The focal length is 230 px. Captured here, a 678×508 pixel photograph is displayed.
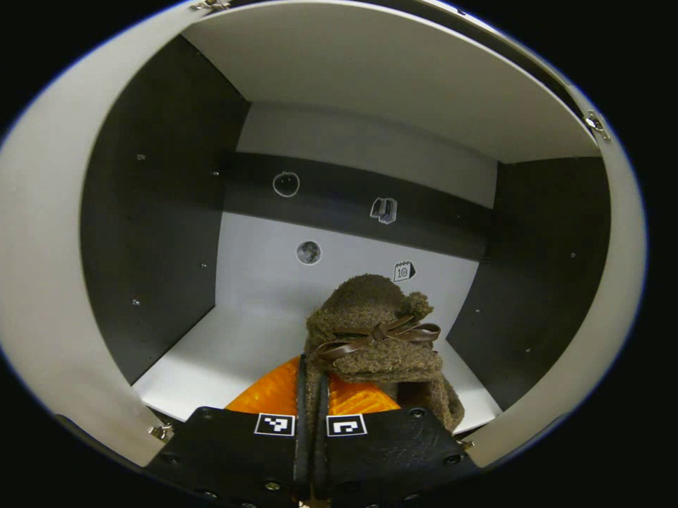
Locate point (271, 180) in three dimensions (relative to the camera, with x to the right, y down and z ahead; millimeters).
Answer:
(-108, -136, 338)

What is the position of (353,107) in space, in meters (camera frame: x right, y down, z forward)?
(0.030, -0.275, 0.301)

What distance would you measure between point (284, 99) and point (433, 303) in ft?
1.649

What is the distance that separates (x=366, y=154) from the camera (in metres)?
0.328

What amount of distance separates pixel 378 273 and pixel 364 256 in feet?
0.140

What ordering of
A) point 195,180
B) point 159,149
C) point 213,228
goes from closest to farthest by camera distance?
point 159,149, point 195,180, point 213,228

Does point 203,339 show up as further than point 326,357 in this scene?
Yes

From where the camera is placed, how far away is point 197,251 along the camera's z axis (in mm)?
299

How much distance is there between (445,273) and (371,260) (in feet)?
0.488

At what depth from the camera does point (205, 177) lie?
26.7 cm

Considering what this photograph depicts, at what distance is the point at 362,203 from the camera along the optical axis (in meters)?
0.351

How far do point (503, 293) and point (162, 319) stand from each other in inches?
20.07

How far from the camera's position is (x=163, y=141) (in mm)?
148

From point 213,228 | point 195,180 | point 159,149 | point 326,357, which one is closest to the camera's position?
point 326,357

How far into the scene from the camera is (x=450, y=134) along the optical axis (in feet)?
1.005

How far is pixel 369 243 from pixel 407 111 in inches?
10.17

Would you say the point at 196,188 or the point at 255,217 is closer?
the point at 196,188

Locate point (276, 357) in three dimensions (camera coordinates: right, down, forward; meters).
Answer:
(-0.093, 0.181, 0.304)

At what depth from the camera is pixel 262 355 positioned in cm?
29.8

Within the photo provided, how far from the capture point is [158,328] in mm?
205

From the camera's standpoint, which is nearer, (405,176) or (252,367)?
(252,367)

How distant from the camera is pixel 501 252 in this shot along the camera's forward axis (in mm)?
325

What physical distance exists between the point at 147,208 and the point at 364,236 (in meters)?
0.310
